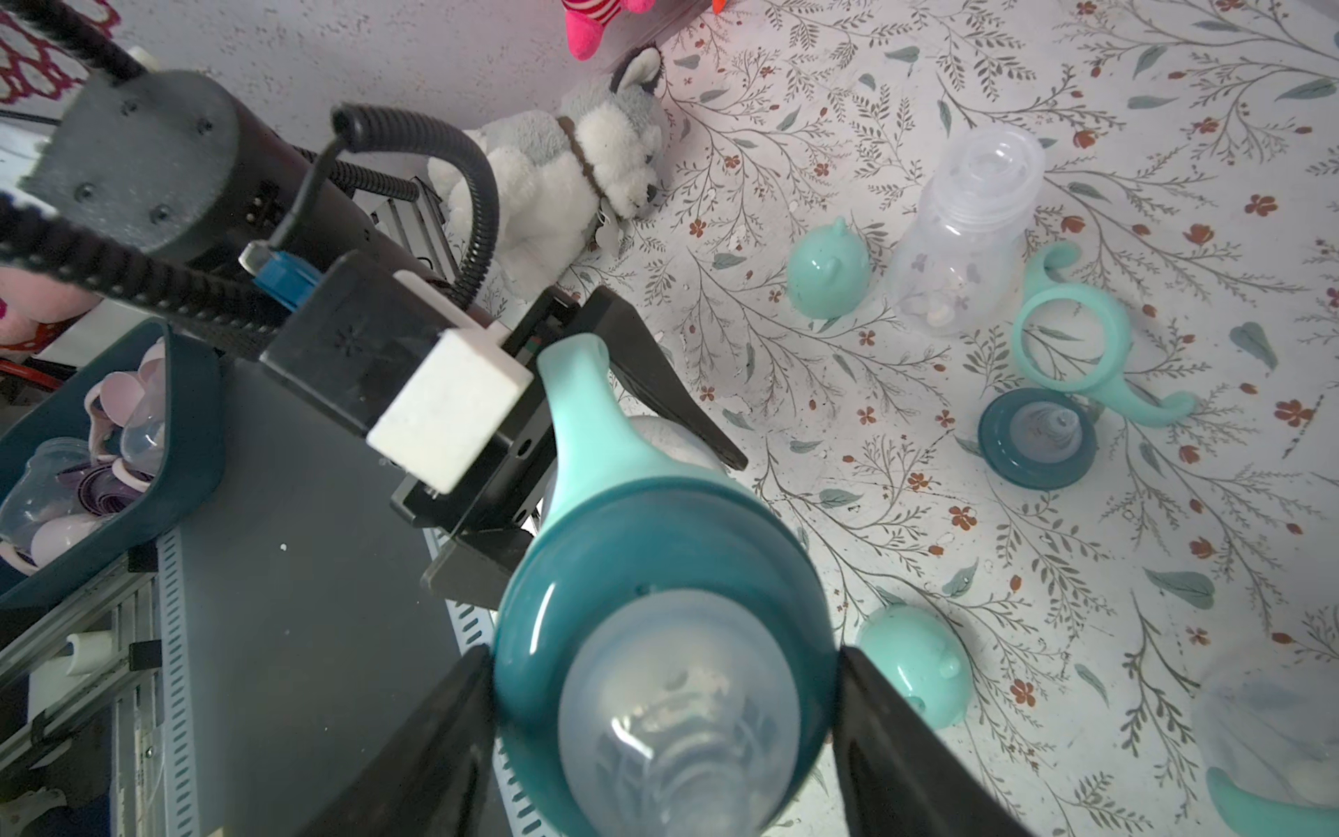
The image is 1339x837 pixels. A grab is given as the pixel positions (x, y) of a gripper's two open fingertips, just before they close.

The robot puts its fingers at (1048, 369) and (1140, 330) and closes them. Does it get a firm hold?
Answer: Yes

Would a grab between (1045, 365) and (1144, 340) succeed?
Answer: Yes

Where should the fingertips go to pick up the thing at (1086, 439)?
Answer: [[1038, 349], [1157, 372]]

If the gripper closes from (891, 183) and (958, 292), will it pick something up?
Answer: No

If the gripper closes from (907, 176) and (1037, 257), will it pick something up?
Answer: Yes

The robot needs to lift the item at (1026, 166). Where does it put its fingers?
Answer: [[902, 197], [1050, 232]]

